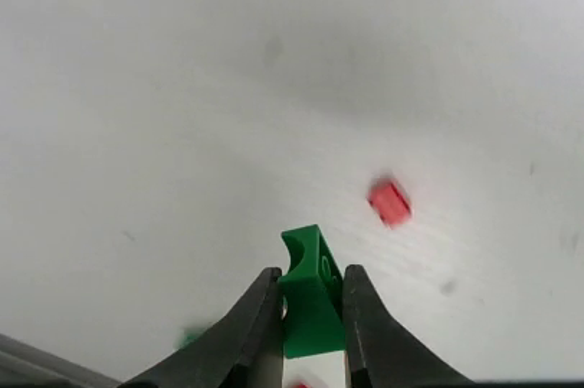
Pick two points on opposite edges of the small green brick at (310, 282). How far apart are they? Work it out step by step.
Actual size ≈ 3.4 cm
Edge pixels: (307, 226), (315, 353)
Size in the image = √((315 − 307)² + (353 − 226)²) = 127 px
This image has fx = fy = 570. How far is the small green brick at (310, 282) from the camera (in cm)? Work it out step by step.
Distance = focal length × actual size ÷ size in the image = 570 × 3.4 ÷ 127 = 15.3 cm
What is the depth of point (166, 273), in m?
0.254
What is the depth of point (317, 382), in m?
0.265
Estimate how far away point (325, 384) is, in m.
0.265
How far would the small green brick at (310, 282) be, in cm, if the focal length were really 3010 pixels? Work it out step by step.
Distance = focal length × actual size ÷ size in the image = 3010 × 3.4 ÷ 127 = 80.6 cm
